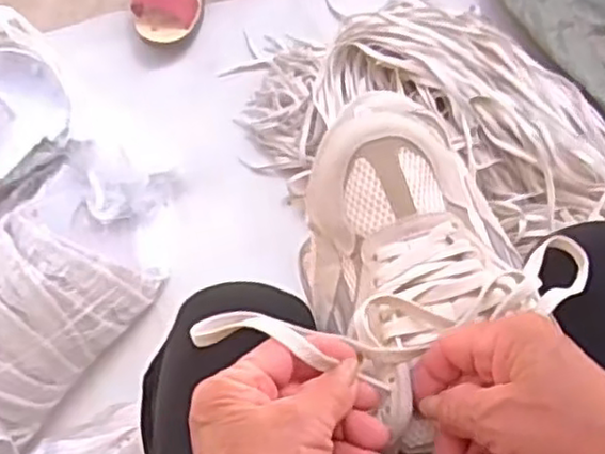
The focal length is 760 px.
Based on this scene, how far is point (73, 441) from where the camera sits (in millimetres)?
673

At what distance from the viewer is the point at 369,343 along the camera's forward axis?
36.6 centimetres

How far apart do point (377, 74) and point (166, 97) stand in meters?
0.29

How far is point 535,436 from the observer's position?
0.29 m

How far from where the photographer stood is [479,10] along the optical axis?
102.6 centimetres

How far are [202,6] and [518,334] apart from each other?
0.85 meters

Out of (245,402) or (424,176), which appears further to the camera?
(424,176)

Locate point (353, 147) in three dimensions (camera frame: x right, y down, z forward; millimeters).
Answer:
(29, -44, 422)

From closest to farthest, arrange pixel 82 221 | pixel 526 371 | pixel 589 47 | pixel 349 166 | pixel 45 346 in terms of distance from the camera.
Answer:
1. pixel 526 371
2. pixel 349 166
3. pixel 45 346
4. pixel 82 221
5. pixel 589 47

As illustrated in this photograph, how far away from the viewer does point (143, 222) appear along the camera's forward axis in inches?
35.84

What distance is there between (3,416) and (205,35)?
1.808 ft

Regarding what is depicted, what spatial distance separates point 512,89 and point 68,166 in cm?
50.5

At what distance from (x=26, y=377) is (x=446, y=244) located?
0.52 metres

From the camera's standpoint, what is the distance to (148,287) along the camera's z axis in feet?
2.82

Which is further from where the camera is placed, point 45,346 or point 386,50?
point 386,50

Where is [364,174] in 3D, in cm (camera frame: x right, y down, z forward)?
(3.4, -2.9, 41.7)

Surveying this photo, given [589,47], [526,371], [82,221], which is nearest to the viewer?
[526,371]

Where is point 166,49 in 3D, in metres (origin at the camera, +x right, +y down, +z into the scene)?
(-0.179, -0.236, 1.040)

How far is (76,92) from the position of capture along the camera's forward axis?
99.7cm

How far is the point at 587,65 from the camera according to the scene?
0.94 metres

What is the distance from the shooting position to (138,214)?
0.91 m

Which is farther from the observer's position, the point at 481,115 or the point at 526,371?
the point at 481,115

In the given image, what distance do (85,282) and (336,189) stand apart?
451 mm
